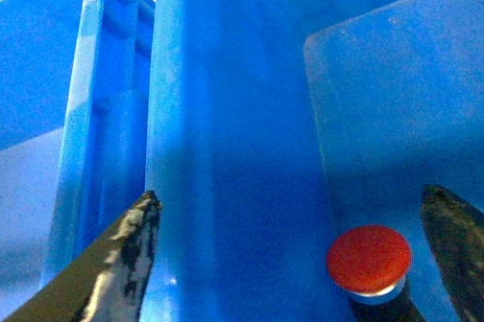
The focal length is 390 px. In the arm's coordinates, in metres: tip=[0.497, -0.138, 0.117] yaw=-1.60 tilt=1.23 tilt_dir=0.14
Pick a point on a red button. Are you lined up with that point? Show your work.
Red button: pixel (370, 261)
Spot straight below the gripper: (346, 250)
Gap right in the image: about 0.007 m
Gap up in the image: about -0.005 m
Image right, in the arm's axes = (cos(yaw), sin(yaw)) = (cos(-1.60), sin(-1.60)) = (-0.029, -1.000)
Image up, in the arm's axes = (-sin(yaw), cos(yaw)) = (1.000, -0.029)
Move = gap right * image right + gap up * image up = 0.007 * (-0.029, -1.000) + (-0.005) * (1.000, -0.029) = (-0.005, -0.007) m
Target = tip + move = (0.497, -0.138) + (-0.005, -0.007) = (0.492, -0.145) m
Distance to move = sqrt((-0.005)^2 + (-0.007)^2) = 0.009 m
Lined up (within 0.02 m)? 0.009 < 0.02, so yes
